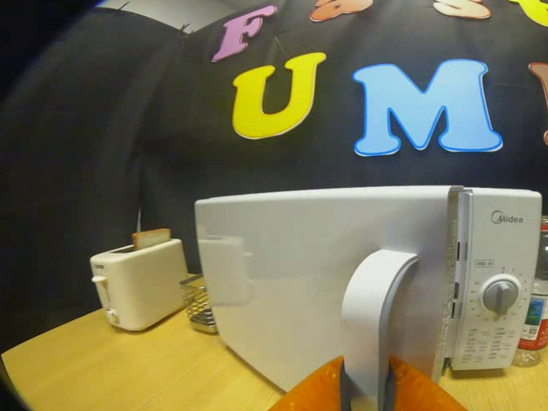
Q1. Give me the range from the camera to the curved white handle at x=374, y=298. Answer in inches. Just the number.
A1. 3.8

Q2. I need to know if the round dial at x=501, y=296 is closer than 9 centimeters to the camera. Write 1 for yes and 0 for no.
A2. 0

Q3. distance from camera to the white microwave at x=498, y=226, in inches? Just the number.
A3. 7.5

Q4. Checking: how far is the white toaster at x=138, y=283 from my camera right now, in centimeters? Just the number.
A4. 45.1

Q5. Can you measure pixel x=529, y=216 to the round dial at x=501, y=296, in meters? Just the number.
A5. 0.096

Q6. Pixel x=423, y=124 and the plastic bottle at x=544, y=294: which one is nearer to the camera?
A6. plastic bottle at x=544, y=294

